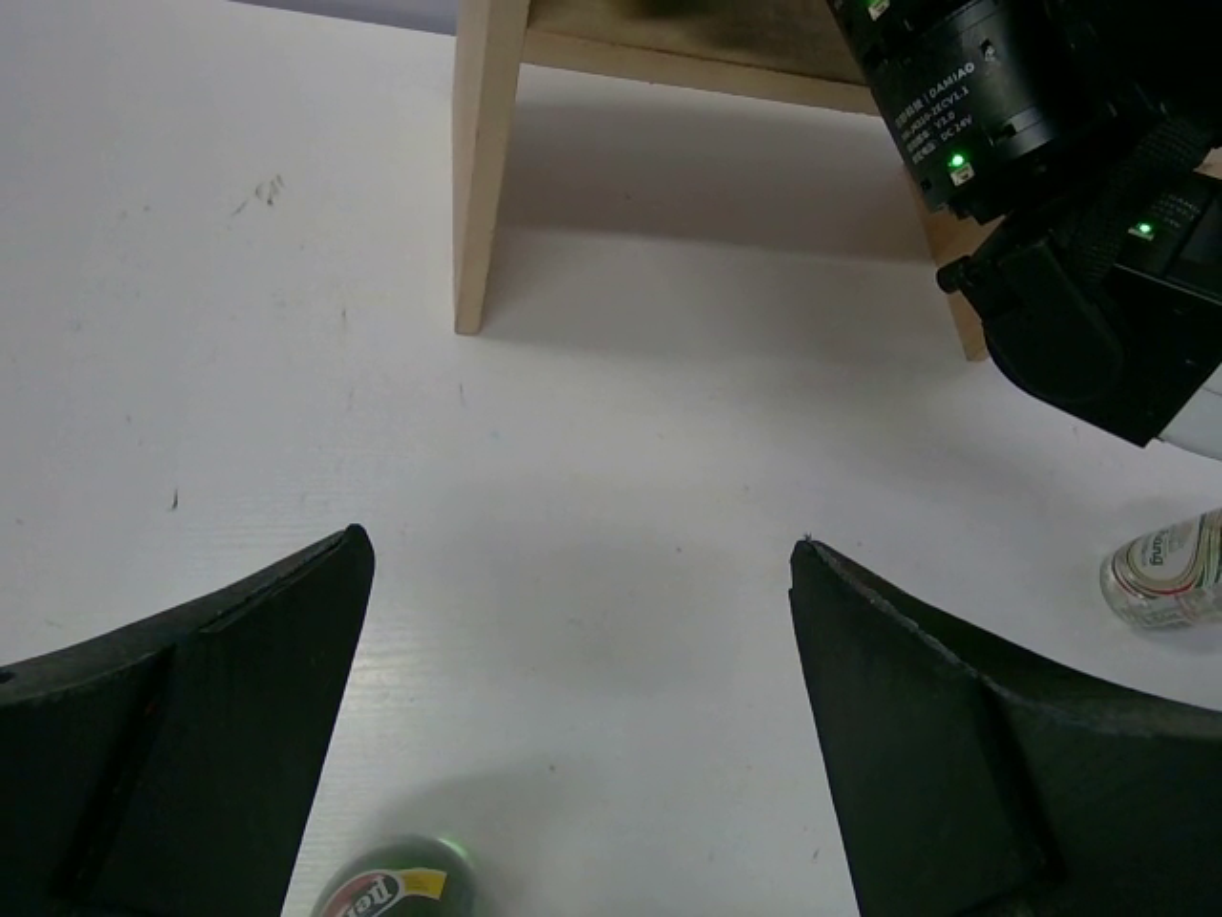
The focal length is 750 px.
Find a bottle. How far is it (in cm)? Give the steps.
Location: (1159, 581)
Edge pixels: (1160, 530), (1160, 627)
Span in the image = 627 - 530 = 97 px
Real span: about 6.5 cm
Distance from the camera = focal length * real span / span in the image = 750 * 6.5 / 97 = 50.3 cm
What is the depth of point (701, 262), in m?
0.54
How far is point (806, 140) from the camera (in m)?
0.62
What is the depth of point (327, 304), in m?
0.46
